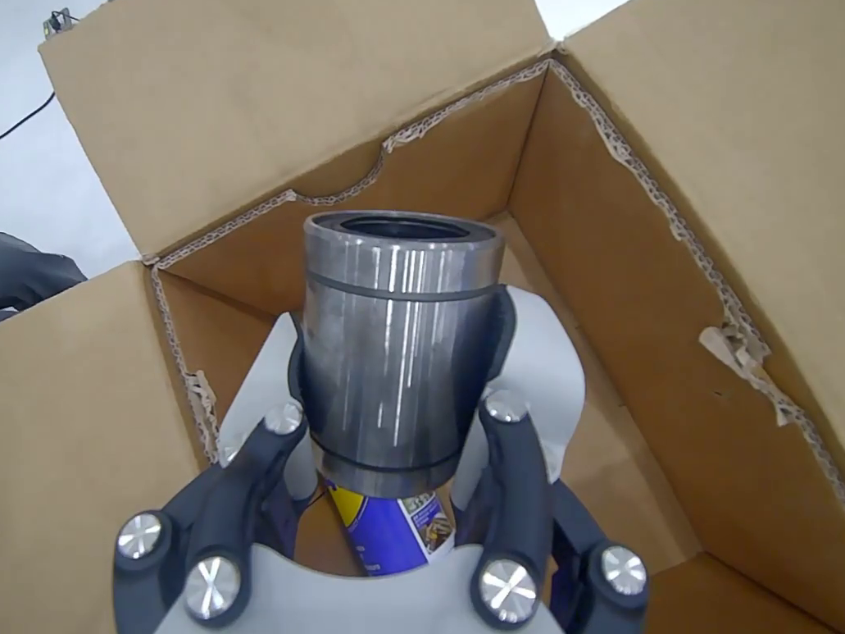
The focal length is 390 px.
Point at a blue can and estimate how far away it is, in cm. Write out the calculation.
Pixel: (382, 523)
Opposite edges: (346, 536), (438, 498)
Size in pixels = √((438 - 346)² + (536 - 498)²) = 100 px
Real size ≈ 6.0 cm
Distance from the camera = focal length × real size / size in pixels = 390 × 6.0 / 100 = 23.4 cm
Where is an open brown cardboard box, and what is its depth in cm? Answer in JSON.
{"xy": [260, 40], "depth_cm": 19.5}
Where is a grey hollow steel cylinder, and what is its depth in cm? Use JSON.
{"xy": [396, 328], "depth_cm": 8.4}
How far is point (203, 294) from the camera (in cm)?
23.0
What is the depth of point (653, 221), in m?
0.170
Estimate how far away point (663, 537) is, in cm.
26.0
